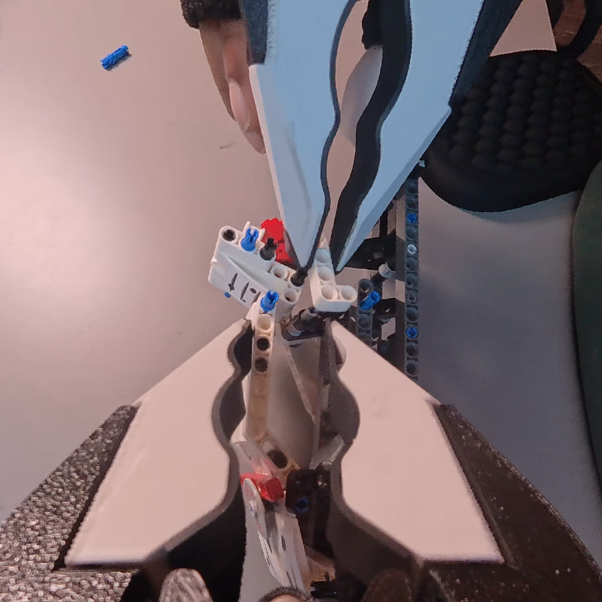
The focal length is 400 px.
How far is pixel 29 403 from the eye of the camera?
0.626ft

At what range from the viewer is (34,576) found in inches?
2.10

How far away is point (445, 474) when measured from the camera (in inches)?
2.89

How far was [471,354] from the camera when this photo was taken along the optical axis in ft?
0.777

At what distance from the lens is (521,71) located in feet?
1.127

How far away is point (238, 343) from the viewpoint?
12.2 cm

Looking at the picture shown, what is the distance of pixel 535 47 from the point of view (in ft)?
1.307

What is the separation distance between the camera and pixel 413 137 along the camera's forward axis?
14.1 cm

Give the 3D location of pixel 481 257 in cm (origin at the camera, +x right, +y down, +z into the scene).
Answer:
(12.0, -2.5, 27.5)

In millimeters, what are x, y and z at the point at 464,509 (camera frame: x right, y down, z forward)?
(29, 38, 66)

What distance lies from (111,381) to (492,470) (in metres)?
0.187

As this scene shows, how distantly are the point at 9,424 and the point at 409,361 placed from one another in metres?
0.192

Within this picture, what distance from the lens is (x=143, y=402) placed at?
94 millimetres

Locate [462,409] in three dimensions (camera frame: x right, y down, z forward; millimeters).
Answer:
(92, 64, 218)

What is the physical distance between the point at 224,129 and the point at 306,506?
0.262 m
